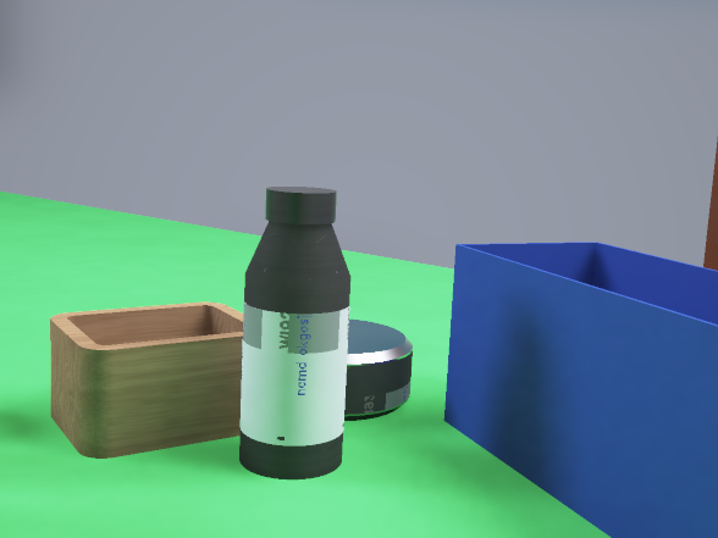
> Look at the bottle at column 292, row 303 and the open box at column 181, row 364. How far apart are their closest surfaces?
1.2 cm
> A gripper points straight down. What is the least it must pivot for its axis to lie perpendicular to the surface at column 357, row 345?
0 deg
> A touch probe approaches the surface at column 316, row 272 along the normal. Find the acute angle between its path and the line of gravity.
68 deg
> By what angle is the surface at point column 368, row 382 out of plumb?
0 deg
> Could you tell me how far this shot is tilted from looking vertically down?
80 deg
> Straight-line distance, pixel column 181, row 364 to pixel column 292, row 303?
7.0 cm
